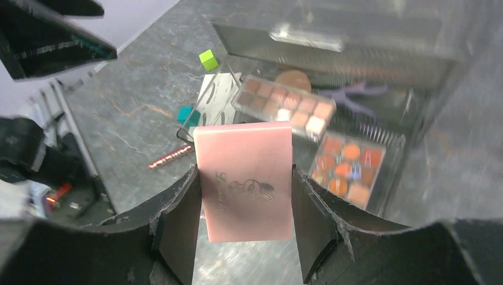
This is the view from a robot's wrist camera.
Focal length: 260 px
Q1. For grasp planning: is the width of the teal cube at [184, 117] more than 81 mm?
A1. no

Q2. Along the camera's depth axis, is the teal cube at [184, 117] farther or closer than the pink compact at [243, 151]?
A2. farther

